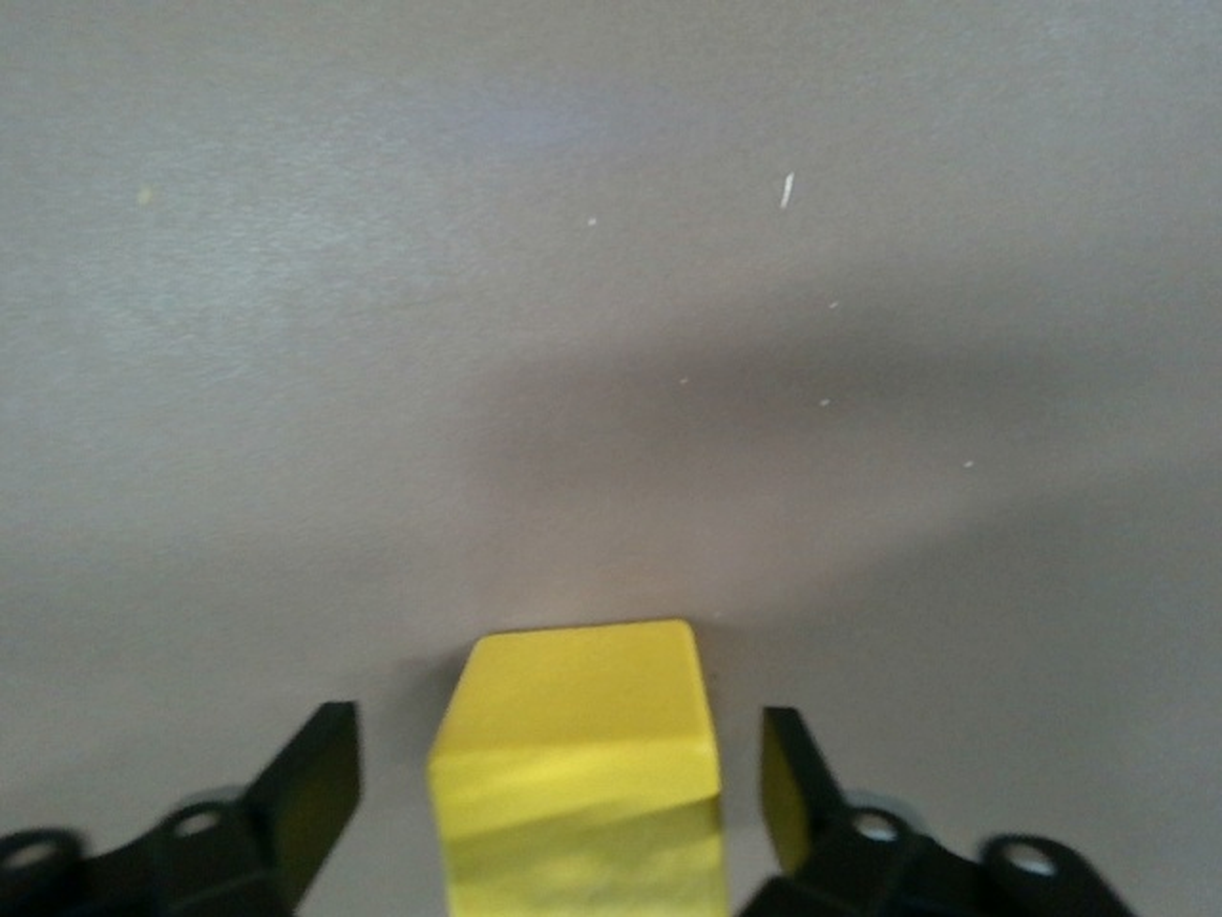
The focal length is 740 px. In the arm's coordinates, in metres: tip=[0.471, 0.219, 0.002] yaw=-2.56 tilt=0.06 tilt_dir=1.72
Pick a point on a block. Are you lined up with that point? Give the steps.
Block: pixel (575, 774)
Going straight down, the gripper lands at: (567, 730)
Offset right in the image ≈ 0.005 m
Offset up in the image ≈ 0.015 m (measured in the arm's xy plane; from this camera angle, the point appears below the landing spot)
Image right, in the arm's axes = (cos(yaw), sin(yaw)) = (cos(-2.56), sin(-2.56)) = (-0.836, -0.549)
Image up, in the arm's axes = (-sin(yaw), cos(yaw)) = (0.549, -0.836)
Move = offset right × image right + offset up × image up = 0.005 × (-0.836, -0.549) + 0.015 × (0.549, -0.836) = (0.004, -0.015) m
Target = tip + move = (0.471, 0.219) + (0.004, -0.015) = (0.475, 0.204) m
Length of the move = √(0.004² + (-0.015)²) = 0.016 m
Lined up (within 0.02 m)? 0.016 < 0.02, so yes
